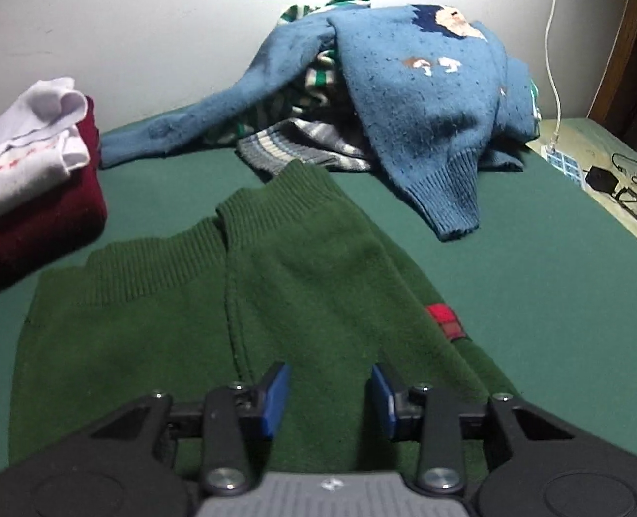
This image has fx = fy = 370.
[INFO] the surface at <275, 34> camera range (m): 0.334
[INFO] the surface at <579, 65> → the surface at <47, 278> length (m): 1.235
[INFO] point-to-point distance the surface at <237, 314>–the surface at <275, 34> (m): 0.303
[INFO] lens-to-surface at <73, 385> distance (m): 0.153
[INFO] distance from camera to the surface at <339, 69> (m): 0.304
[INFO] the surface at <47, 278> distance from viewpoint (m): 0.200
